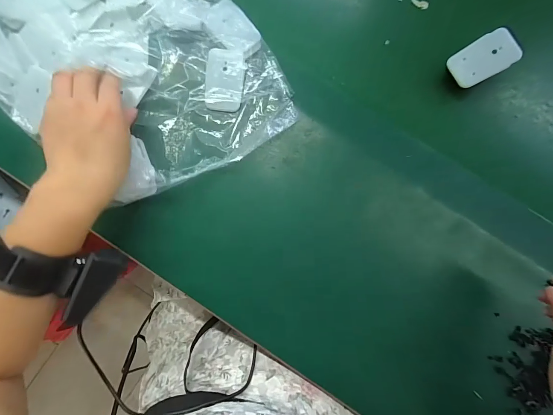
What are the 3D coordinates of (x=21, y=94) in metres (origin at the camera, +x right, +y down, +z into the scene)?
(-0.282, -0.125, 0.317)

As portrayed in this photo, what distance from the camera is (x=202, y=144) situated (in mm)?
333

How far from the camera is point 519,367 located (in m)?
0.311

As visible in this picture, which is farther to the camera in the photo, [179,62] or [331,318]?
[331,318]

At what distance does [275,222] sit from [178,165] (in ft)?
0.479

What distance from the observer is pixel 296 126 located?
0.339 m

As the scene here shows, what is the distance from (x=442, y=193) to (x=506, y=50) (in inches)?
6.63

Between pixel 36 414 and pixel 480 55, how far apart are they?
1.347m

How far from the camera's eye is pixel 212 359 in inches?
14.08

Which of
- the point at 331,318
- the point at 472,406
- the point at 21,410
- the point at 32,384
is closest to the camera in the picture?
the point at 21,410

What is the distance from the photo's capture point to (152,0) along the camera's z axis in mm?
325

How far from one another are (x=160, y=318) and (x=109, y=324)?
782mm

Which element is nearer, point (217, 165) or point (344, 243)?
point (217, 165)

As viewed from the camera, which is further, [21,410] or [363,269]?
[363,269]

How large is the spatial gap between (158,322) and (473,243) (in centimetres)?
44.2

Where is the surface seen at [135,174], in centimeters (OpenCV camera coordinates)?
(-15.7, -3.7, 32.0)

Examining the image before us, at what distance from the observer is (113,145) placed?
25.6cm

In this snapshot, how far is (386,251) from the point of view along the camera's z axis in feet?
1.155

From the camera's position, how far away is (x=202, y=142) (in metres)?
0.333

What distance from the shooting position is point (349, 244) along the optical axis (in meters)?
0.384

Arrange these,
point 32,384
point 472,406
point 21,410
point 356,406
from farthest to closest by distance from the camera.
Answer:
point 32,384, point 356,406, point 472,406, point 21,410

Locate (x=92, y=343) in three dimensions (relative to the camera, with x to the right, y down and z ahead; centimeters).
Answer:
(-64.8, 48.0, 100.9)

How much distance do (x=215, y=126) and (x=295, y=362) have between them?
32.8 centimetres
